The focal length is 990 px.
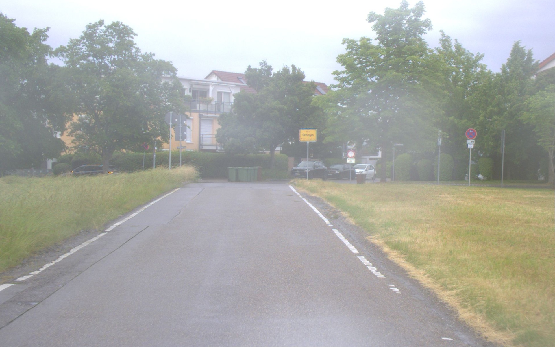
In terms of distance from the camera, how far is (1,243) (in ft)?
43.4

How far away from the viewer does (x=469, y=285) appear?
11.7 metres

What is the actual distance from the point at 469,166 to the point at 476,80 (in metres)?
6.05

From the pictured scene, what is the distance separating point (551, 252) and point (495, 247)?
49.2 inches

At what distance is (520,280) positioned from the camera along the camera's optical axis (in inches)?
474

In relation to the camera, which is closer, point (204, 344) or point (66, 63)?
point (204, 344)

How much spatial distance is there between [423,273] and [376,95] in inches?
1515

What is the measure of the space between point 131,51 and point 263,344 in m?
52.1

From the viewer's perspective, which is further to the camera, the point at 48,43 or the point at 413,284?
the point at 48,43

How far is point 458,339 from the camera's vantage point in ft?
28.5

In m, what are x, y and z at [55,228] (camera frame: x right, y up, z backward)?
(-3.78, -0.99, -17.02)

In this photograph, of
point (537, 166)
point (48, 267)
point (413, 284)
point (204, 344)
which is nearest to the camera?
point (204, 344)

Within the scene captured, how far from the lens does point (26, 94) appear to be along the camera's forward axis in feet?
213

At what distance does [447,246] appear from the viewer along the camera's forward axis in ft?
53.8

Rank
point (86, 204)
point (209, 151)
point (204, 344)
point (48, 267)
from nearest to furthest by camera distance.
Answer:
point (204, 344), point (48, 267), point (86, 204), point (209, 151)

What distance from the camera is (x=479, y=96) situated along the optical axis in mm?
68747

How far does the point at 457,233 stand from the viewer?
1849 cm

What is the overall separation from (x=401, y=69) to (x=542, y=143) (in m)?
15.9

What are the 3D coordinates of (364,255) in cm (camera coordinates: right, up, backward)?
(141, -135, -1569)

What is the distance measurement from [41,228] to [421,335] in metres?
8.89

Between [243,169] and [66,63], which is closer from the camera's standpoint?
[66,63]

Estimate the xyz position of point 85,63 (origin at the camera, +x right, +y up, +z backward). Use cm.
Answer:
(-1143, 635, -5960)

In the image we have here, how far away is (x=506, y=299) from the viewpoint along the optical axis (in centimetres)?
1042
